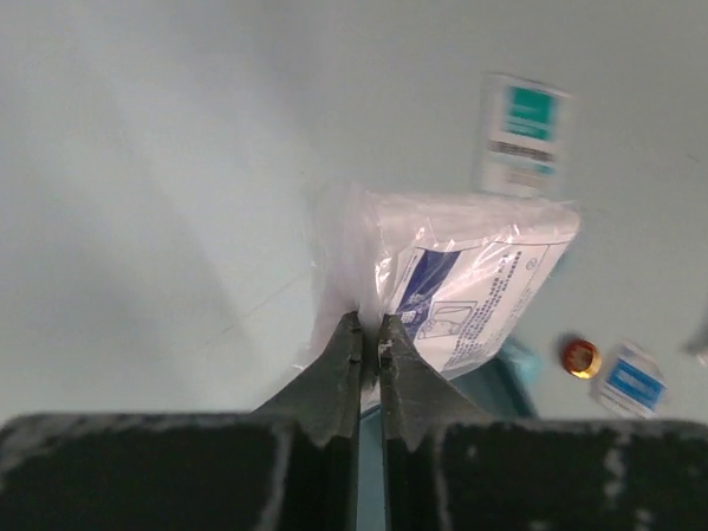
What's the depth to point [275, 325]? It's 12.8 inches away.
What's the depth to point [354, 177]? It's 12.9 inches away.
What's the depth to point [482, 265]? It's 6.1 inches away.
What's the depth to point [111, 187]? It's 12.2 inches away.
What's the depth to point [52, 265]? It's 12.1 inches away.
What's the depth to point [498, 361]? It's 13.2 inches away.
